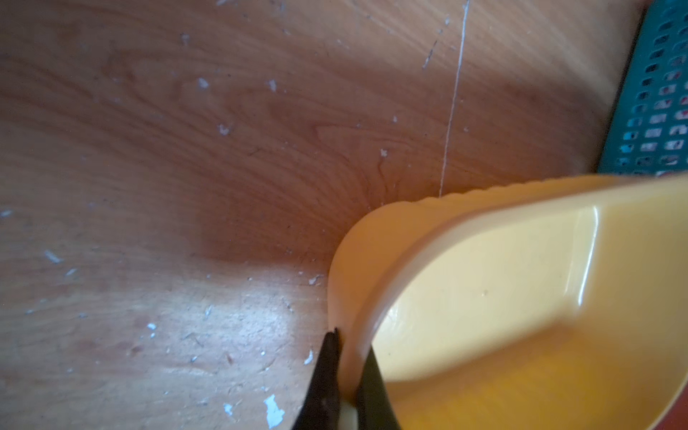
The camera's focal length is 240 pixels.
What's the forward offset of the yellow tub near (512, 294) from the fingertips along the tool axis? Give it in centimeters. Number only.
7.6
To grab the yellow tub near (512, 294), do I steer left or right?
right
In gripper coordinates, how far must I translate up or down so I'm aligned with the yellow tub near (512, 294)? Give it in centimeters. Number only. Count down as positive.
5.3
